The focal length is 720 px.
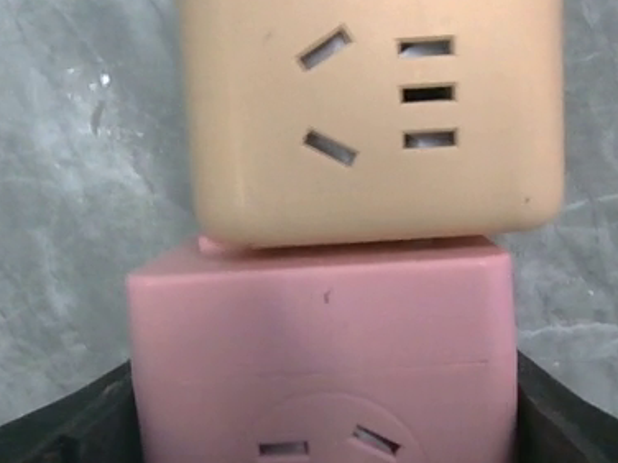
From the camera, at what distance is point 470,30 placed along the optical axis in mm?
99

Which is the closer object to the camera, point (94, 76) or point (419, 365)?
point (419, 365)

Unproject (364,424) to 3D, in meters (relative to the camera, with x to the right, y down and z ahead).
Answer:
(0.008, 0.029, 0.105)

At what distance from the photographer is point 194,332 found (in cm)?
10.6

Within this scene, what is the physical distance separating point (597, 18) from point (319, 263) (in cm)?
9.2

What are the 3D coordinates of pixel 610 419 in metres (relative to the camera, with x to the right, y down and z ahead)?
(0.042, 0.026, 0.096)

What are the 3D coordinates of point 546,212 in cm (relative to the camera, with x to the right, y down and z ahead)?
(3.5, -0.3, 10.3)

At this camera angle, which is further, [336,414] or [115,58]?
[115,58]

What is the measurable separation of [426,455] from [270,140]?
0.171 feet

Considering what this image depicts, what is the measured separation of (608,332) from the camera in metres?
0.161

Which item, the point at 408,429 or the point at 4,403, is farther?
the point at 4,403

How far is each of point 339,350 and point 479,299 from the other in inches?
0.86

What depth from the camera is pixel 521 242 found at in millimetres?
160

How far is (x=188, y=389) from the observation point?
10.7 cm

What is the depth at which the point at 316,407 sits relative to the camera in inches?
4.16

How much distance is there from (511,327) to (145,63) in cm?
10.0

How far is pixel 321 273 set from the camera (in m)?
0.104

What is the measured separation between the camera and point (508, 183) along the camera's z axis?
0.333 feet

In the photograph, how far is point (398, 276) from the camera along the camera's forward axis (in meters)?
0.103

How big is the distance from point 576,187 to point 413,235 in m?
0.070

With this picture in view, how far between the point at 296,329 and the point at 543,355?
83 millimetres
